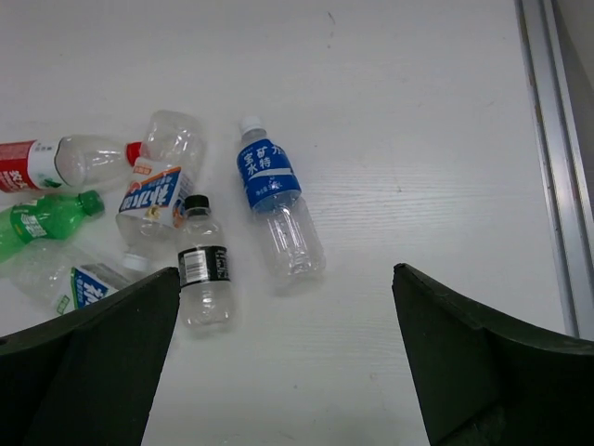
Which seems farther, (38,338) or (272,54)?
(272,54)

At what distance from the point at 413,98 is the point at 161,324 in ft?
1.522

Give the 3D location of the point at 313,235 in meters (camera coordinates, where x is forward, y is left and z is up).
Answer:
(0.452, -0.018, -0.012)

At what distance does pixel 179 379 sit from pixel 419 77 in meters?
0.495

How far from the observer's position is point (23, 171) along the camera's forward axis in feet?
1.462

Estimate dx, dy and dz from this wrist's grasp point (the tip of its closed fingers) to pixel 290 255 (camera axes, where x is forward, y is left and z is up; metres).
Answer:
(0.297, 0.004, -0.016)

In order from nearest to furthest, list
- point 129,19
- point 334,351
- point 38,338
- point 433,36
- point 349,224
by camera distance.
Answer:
1. point 38,338
2. point 334,351
3. point 349,224
4. point 433,36
5. point 129,19

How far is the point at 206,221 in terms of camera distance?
0.433m

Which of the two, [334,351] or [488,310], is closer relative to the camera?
[488,310]

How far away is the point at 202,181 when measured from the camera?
485mm

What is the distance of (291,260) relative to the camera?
0.445 meters

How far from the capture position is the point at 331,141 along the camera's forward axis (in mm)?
485

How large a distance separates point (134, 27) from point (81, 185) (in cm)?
26.4

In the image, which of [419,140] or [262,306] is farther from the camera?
[419,140]

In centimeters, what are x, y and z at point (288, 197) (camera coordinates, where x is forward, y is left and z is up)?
(42.8, 1.2, 3.3)

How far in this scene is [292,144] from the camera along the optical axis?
48.8 centimetres

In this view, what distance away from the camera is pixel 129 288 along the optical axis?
0.118m

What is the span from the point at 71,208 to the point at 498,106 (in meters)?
0.569

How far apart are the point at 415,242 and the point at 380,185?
0.084 meters

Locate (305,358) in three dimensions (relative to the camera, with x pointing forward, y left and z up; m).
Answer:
(0.425, -0.008, -0.153)

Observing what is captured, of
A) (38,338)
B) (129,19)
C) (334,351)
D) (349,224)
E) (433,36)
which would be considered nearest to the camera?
(38,338)

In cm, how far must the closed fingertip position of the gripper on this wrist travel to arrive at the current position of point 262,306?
30.5

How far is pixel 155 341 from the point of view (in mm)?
124

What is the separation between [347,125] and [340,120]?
0.51 inches

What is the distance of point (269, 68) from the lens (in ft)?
1.698

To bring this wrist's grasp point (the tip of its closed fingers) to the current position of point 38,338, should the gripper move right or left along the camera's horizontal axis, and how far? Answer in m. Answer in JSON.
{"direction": "left", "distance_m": 0.052}

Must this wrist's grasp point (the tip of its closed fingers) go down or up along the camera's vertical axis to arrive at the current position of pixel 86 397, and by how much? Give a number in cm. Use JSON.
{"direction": "down", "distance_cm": 2.1}
